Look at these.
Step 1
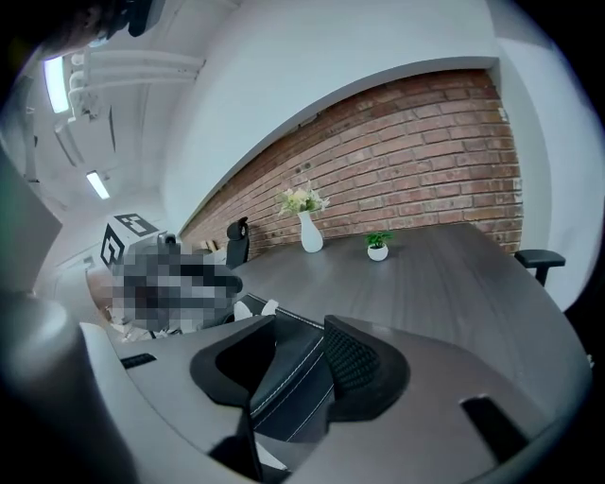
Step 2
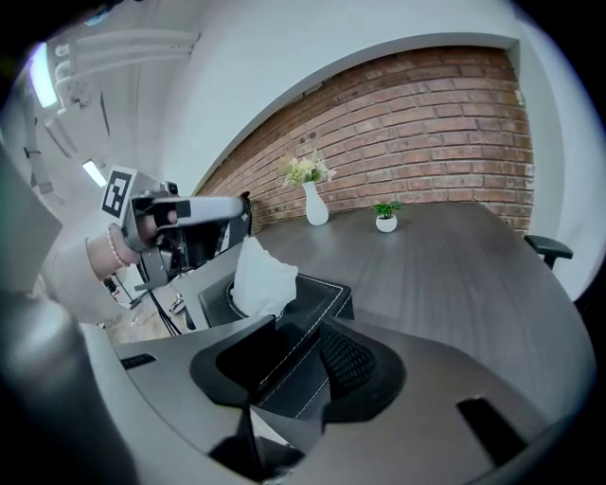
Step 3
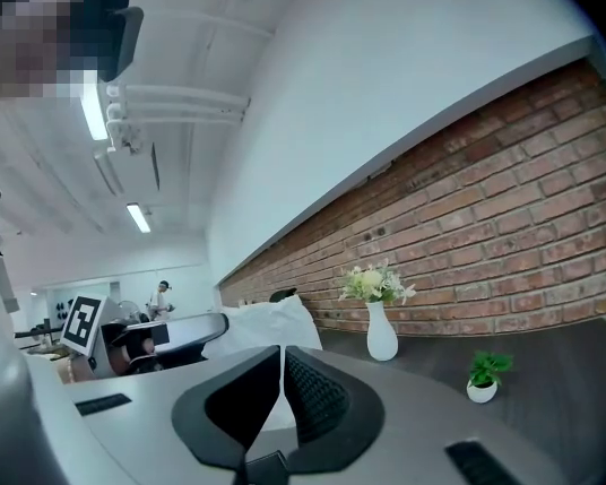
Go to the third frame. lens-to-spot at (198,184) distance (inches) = 103.5
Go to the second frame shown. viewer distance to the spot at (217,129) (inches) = 32.2
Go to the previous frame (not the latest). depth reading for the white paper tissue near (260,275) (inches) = 5.1
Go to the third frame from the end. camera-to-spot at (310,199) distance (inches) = 24.1
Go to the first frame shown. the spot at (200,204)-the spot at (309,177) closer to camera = spot at (309,177)
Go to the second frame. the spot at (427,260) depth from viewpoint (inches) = 9.5
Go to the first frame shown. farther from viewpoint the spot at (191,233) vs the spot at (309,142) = spot at (191,233)
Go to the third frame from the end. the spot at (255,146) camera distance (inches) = 29.3
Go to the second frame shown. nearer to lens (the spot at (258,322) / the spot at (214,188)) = spot at (258,322)
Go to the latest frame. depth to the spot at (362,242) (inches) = 30.4
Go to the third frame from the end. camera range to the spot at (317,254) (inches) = 25.6
